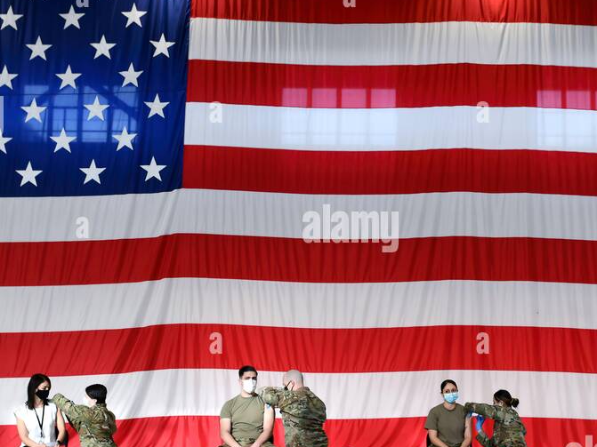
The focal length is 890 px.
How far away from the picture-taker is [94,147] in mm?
12680

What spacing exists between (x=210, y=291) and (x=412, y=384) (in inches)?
118

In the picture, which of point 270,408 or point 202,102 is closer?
point 270,408

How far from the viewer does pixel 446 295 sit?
39.6 feet

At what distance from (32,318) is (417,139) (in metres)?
5.83

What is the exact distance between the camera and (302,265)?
12277mm

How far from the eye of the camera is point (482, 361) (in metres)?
11.9

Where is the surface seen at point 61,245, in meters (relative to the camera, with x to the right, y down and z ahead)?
(-3.24, 0.31, 12.48)

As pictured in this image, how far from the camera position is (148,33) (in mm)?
12936

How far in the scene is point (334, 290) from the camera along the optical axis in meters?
12.2

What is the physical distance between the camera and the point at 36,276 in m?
12.4

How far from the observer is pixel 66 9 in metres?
13.1

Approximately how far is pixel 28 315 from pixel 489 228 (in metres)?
6.40

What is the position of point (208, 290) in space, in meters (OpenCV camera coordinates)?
(-1.21, 0.91, 12.18)

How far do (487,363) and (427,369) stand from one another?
31.8 inches

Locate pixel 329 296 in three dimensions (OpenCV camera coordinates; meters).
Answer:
(0.43, 1.00, 12.21)

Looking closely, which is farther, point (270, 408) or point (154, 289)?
point (154, 289)

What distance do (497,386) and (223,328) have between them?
12.4 feet

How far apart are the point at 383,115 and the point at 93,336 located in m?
5.01

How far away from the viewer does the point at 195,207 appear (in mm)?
12358

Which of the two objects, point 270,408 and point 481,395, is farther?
point 481,395
